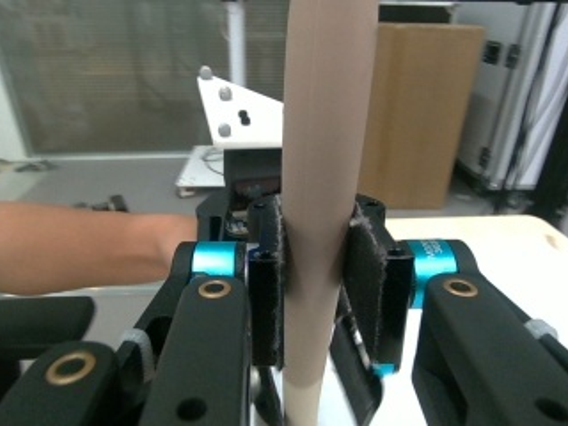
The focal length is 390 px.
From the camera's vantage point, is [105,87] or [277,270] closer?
[277,270]

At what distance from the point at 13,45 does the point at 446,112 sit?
262.1 cm

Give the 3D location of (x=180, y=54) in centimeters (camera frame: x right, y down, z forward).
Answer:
(-68.0, -104.0, 249.7)

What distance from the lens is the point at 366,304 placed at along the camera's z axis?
0.084 metres

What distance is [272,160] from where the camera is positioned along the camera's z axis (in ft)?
0.607

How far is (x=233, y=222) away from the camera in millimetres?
193

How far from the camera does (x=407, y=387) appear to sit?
35.8 cm

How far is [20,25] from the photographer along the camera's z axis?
7.695ft

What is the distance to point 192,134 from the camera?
9.016 ft

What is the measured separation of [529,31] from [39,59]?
9.106 ft

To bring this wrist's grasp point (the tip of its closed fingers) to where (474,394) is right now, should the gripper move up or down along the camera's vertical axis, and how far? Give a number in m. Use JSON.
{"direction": "down", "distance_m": 0.019}

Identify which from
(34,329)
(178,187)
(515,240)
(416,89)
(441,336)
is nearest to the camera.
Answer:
(441,336)

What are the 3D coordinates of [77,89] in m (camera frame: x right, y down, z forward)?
(-1.395, -0.832, 2.547)

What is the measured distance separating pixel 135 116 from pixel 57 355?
2.878 meters

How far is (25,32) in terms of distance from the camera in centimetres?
236.5

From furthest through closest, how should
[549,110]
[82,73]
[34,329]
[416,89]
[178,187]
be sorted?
[82,73] > [178,187] > [416,89] > [549,110] > [34,329]

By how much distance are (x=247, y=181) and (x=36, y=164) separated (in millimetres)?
3045

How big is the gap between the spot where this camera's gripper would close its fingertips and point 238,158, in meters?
0.082

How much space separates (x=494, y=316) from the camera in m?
0.062

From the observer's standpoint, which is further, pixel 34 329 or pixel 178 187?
pixel 178 187

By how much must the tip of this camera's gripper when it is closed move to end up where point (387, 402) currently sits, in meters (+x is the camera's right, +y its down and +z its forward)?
(0.087, 0.162, 0.232)

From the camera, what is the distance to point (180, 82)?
8.465 ft

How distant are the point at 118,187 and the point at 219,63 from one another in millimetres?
1044

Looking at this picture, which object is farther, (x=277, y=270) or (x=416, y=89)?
(x=416, y=89)

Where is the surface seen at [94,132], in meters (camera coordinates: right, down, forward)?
(-1.341, -0.573, 2.687)

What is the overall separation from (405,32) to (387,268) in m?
1.825

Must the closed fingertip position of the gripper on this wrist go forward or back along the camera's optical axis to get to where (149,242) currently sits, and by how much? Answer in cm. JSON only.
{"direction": "forward", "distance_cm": 21.1}
